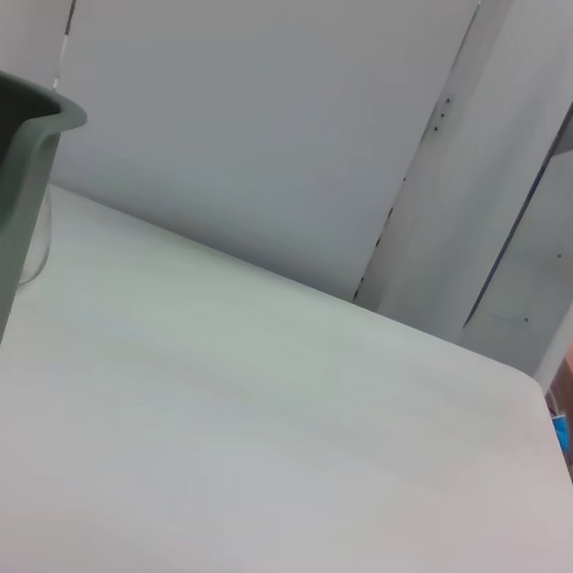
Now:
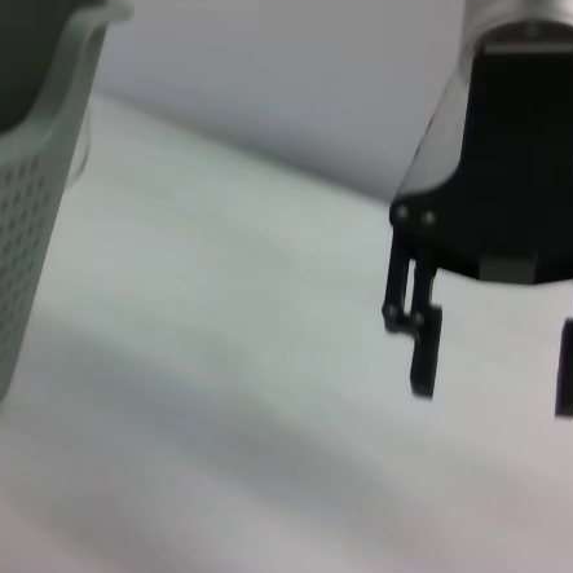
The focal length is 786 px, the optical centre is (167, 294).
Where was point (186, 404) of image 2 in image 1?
[144, 524]
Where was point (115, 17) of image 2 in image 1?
[68, 126]
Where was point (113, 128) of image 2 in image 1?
[74, 228]
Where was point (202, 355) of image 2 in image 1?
[161, 468]
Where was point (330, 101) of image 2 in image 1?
[290, 204]
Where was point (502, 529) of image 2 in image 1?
out of view
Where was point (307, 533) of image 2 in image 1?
out of view
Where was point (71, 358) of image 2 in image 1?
[21, 475]
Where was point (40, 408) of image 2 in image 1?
out of view
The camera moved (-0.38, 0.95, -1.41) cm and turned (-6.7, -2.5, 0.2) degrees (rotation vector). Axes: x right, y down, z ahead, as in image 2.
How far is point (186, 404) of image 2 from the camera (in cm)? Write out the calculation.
In image 1: (144, 524)
Lens distortion: small
Without the rotation = (144, 524) rotated by (6.7, 2.5, -0.2) degrees = (179, 427)
Shift in y = 427 − 404 = 23 px
Pixels from centre = 427 − 294 = 133 px
Depth = (focal length × move down − pixels from centre × move ahead) / shift = (786 × 0.95 − 133 × (-1.41)) / 23 = (746.7 − (-187.53)) / 23 = 934.23 / 23 = 40.6 cm
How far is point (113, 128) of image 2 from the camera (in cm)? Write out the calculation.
In image 1: (74, 228)
Lens distortion: small
Without the rotation = (74, 228) rotated by (6.7, 2.5, -0.2) degrees = (107, 135)
Shift in y = 135 − 128 = 7 px, too small to triangulate
Depth by eye ≈ 79.1 cm
